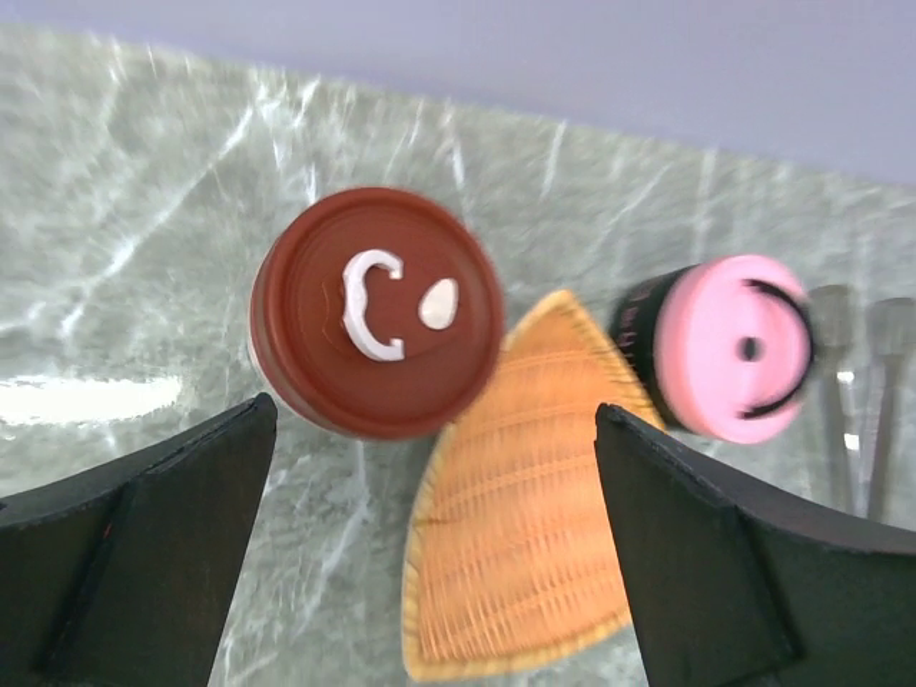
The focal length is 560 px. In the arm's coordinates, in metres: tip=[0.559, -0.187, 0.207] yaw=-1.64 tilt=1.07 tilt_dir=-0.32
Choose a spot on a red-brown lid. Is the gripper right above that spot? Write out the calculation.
Red-brown lid: at (322, 321)
Spot straight below the gripper: (347, 416)
Gap right in the image ~ -0.014 m
Gap up in the image ~ 0.038 m
Image right, in the arm's axes = (cos(yaw), sin(yaw)) = (cos(-1.64), sin(-1.64)) = (-0.069, -0.998)
Image up, in the arm's axes = (-sin(yaw), cos(yaw)) = (0.998, -0.069)
Move = gap right * image right + gap up * image up = -0.014 * (-0.069, -0.998) + 0.038 * (0.998, -0.069) = (0.039, 0.011) m
New position = tip + move = (0.559, -0.187) + (0.039, 0.011) = (0.598, -0.176) m
Length of the move = sqrt(0.039**2 + 0.011**2) = 0.041 m
Lined up (within 0.02 m)? 0.041 >= 0.02, so no
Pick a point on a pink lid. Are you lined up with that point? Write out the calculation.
Pink lid: at (733, 344)
Spot straight below the gripper: (347, 416)
Gap right in the image ~ 0.248 m
Gap up in the image ~ 0.049 m
Image right, in the arm's axes = (cos(yaw), sin(yaw)) = (cos(-1.64), sin(-1.64)) = (-0.069, -0.998)
Image up, in the arm's axes = (-sin(yaw), cos(yaw)) = (0.998, -0.069)
Move = gap right * image right + gap up * image up = 0.248 * (-0.069, -0.998) + 0.049 * (0.998, -0.069) = (0.032, -0.251) m
New position = tip + move = (0.559, -0.187) + (0.032, -0.251) = (0.591, -0.438) m
Length of the move = sqrt(0.032**2 + (-0.251)**2) = 0.253 m
Lined up (within 0.02 m)? 0.253 >= 0.02, so no
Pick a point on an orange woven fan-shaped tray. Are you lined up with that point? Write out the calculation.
Orange woven fan-shaped tray: at (513, 586)
Spot straight below the gripper: (347, 416)
Gap right in the image ~ 0.130 m
Gap up in the image ~ -0.104 m
Image right, in the arm's axes = (cos(yaw), sin(yaw)) = (cos(-1.64), sin(-1.64)) = (-0.069, -0.998)
Image up, in the arm's axes = (-sin(yaw), cos(yaw)) = (0.998, -0.069)
Move = gap right * image right + gap up * image up = 0.130 * (-0.069, -0.998) + (-0.104) * (0.998, -0.069) = (-0.113, -0.123) m
New position = tip + move = (0.559, -0.187) + (-0.113, -0.123) = (0.446, -0.310) m
Length of the move = sqrt((-0.113)**2 + (-0.123)**2) = 0.167 m
Lined up (within 0.02 m)? 0.167 >= 0.02, so no
